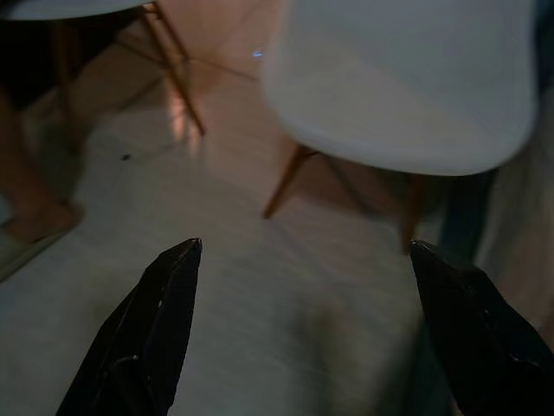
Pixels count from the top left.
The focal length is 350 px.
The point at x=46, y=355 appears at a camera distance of 76.8 centimeters.
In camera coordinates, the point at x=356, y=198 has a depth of 95.8 centimeters.
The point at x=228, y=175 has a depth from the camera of 98.3 centimeters.
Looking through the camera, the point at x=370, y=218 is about 92.7 centimeters away.
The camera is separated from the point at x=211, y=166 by 99.8 centimeters.
